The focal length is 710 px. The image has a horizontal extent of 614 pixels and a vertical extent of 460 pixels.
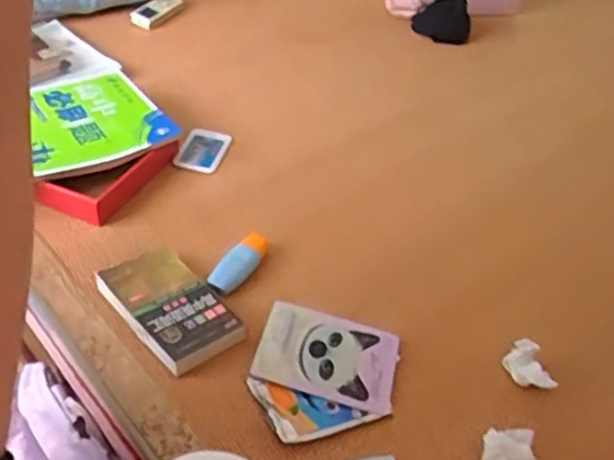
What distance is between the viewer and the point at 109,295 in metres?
0.847

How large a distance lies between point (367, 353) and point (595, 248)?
109.6 centimetres

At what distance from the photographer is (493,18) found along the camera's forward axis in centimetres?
148.7

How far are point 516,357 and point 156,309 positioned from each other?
0.431m

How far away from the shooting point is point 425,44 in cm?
157.6

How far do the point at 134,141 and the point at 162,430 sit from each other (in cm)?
46.9

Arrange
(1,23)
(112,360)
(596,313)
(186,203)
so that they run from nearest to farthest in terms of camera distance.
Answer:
(1,23), (112,360), (186,203), (596,313)

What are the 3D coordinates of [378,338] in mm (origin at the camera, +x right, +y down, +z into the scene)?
(85, 129, 848)

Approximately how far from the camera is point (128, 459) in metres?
0.762

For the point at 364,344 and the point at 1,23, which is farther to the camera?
the point at 364,344

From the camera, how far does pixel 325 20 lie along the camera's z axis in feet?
5.766

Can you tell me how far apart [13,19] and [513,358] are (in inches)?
27.78

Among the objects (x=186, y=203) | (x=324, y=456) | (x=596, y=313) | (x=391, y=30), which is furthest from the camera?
(x=391, y=30)

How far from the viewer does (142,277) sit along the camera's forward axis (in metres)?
0.878

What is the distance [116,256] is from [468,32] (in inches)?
37.33

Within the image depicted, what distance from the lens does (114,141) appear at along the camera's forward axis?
104.4 cm

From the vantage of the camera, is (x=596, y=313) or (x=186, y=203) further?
(x=596, y=313)

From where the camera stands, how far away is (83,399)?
0.806 meters

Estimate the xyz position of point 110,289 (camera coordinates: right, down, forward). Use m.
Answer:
(-0.237, 0.071, 0.844)

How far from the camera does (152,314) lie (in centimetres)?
83.3

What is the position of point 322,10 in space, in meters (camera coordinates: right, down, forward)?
(0.039, -0.552, 1.779)

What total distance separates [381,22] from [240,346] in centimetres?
108.6

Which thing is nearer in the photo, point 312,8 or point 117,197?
point 117,197
